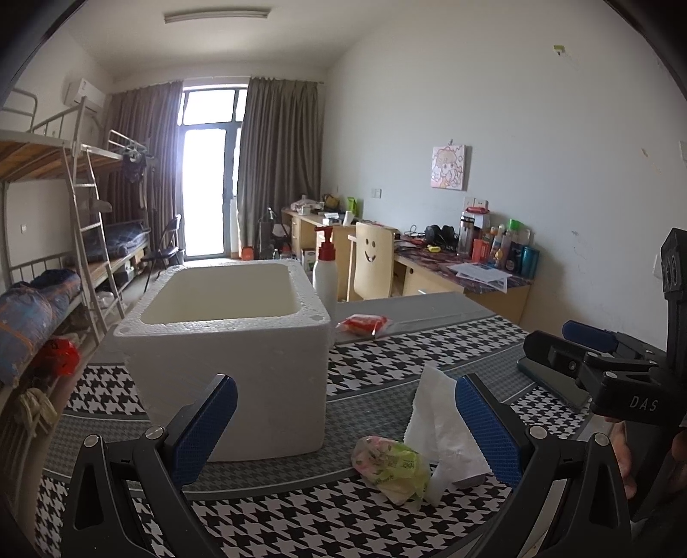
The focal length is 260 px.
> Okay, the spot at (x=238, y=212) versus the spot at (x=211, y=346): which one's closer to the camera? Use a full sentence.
Between the spot at (x=211, y=346) and the spot at (x=238, y=212), the nearer to the camera turns out to be the spot at (x=211, y=346).
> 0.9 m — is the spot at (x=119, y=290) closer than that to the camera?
no
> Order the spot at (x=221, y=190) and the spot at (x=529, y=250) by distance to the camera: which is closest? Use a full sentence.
Comparing the spot at (x=221, y=190) and the spot at (x=529, y=250), the smaller distance from the camera belongs to the spot at (x=529, y=250).
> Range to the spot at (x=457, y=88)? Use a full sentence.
From the lens, the spot at (x=457, y=88) is about 1.20 m away.
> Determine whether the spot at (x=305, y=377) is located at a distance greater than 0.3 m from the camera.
no
